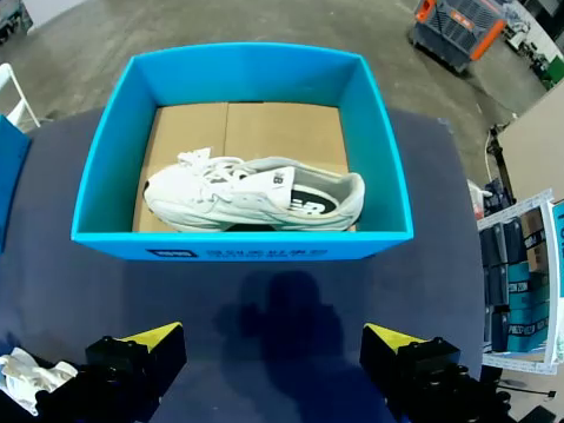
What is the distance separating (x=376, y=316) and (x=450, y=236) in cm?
22.8

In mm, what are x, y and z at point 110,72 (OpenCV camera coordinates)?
(-1421, -1234, 1482)

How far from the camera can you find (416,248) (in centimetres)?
38.7

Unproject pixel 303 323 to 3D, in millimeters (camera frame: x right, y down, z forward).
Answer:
(31, 159, 328)

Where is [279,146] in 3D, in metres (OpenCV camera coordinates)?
(-0.004, -0.110, 0.410)

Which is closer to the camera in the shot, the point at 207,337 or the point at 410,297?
the point at 207,337

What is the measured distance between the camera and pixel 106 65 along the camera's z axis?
1.52m

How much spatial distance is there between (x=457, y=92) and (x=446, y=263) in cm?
252.2

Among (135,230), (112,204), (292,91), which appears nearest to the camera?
(112,204)

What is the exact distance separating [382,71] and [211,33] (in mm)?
1466

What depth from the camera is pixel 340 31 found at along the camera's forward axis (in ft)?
6.16

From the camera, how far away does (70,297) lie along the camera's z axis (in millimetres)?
289

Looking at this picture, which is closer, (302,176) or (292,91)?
(302,176)

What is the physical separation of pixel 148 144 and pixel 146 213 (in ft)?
0.43

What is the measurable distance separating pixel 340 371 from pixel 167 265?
0.31 metres

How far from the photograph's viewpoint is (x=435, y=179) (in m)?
0.44

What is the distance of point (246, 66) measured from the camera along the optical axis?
0.35 m

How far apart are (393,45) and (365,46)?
1.428 ft

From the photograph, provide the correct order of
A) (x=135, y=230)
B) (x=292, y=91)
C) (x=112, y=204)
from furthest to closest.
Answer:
(x=292, y=91) > (x=135, y=230) > (x=112, y=204)

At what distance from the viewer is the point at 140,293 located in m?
0.31

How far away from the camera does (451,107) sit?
1744mm

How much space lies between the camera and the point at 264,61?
1.129ft

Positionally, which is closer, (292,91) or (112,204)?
(112,204)
